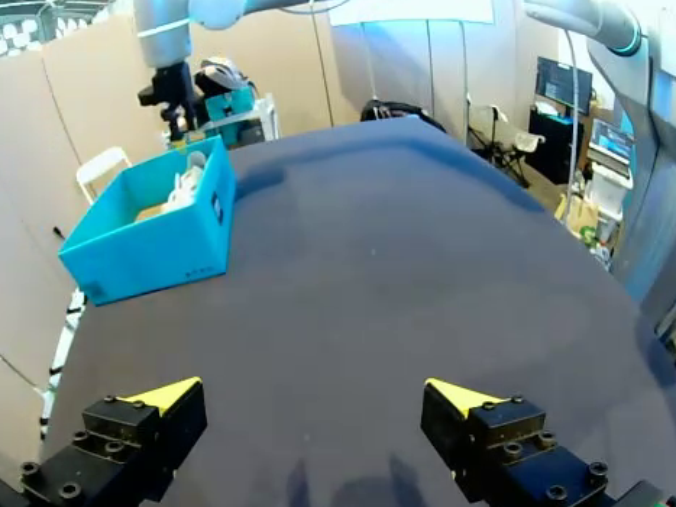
If you measured straight from the surface at (158, 257) to the surface at (133, 357) with a ruler, what would you get?
[A] 0.525 m
[B] 0.166 m
[C] 0.093 m
[D] 0.295 m
[B]
How far back from the lens is the surface at (158, 257)?
[A] 0.141 m
[B] 0.435 m
[C] 0.248 m
[D] 0.762 m
[B]
How much distance separates the camera from the surface at (229, 500)?
[A] 0.220 m
[B] 0.456 m
[A]
Check if the surface at (316, 442) is closer to camera than the surface at (310, 268).
[A] No
[B] Yes
[B]
Which one's further back, the surface at (544, 255) or the surface at (133, 357)?
[A] the surface at (544, 255)
[B] the surface at (133, 357)
[A]
What depth does the camera see the surface at (194, 503) at?
[A] 0.213 m
[B] 0.324 m
[C] 0.491 m
[D] 0.746 m
[A]
